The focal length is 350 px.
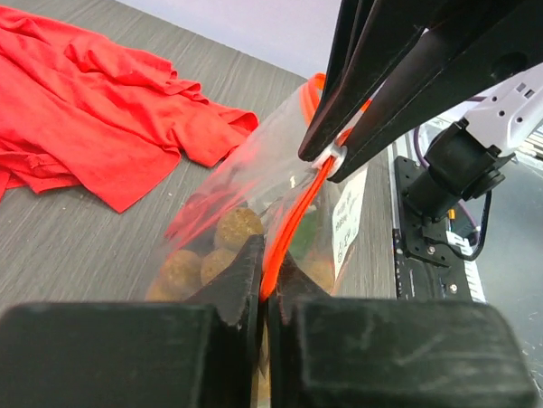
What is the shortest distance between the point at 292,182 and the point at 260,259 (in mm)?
65

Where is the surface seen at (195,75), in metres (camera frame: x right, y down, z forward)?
(-0.121, -0.204, 0.561)

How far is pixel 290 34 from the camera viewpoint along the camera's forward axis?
67.6 centimetres

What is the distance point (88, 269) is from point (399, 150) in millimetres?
518

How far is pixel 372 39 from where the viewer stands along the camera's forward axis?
109 mm

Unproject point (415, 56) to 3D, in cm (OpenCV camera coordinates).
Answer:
(5.2, -5.4, 12.8)

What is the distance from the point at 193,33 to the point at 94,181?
0.40 meters

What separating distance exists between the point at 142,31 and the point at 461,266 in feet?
2.03

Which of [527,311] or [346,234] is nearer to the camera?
[346,234]

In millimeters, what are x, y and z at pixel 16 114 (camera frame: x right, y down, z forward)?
(-261, -92, 357)

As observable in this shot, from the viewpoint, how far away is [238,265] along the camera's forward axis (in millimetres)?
107

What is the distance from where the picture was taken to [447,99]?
0.12m

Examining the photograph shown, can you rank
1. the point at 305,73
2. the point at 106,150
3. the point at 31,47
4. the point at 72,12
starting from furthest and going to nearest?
the point at 305,73
the point at 72,12
the point at 31,47
the point at 106,150

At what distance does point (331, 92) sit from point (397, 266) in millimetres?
353

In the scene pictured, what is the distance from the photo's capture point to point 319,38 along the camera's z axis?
67.3cm

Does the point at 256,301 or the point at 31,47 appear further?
the point at 31,47

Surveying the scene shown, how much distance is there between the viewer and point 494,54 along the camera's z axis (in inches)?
3.93

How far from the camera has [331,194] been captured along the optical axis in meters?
0.19

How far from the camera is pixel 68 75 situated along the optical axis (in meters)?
0.43

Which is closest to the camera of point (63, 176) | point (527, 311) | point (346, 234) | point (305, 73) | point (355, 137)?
point (355, 137)

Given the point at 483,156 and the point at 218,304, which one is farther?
the point at 483,156

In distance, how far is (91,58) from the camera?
45.9cm

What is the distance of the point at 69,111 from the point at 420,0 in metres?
0.42
